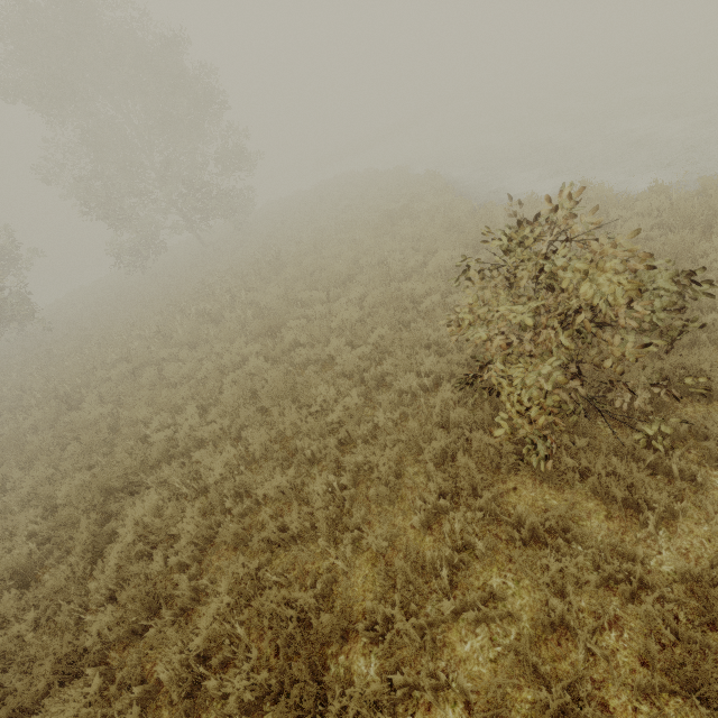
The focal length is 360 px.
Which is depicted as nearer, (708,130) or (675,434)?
(675,434)

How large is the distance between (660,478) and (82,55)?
25533 mm

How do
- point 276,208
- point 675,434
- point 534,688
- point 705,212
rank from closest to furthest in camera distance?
point 534,688
point 675,434
point 705,212
point 276,208

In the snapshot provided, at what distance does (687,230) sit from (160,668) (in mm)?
10386

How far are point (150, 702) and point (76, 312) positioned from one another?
82.7 feet

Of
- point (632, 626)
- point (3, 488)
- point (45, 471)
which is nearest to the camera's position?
point (632, 626)

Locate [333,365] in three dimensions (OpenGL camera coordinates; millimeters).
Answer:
(-562, -138, -8000)

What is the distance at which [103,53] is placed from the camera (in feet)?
60.3

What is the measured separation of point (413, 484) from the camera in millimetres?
4797

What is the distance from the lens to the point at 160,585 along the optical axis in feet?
16.6

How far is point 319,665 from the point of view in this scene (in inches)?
131

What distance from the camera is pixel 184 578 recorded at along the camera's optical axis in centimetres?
462

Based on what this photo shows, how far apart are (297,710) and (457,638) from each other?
5.03 ft

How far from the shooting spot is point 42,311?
29.2m

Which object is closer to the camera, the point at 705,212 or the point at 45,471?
the point at 705,212

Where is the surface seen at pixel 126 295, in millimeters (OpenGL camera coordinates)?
(-13952, 3799, -21516)

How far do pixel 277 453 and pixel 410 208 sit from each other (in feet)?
39.9

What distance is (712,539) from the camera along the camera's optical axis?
3295mm

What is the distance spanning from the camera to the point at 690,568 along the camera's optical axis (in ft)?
9.13

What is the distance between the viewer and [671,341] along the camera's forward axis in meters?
4.19

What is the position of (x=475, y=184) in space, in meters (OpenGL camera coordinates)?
(5.03, 7.56, -15.55)

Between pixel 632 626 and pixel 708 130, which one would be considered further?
pixel 708 130

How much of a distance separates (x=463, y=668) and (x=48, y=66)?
26359 mm
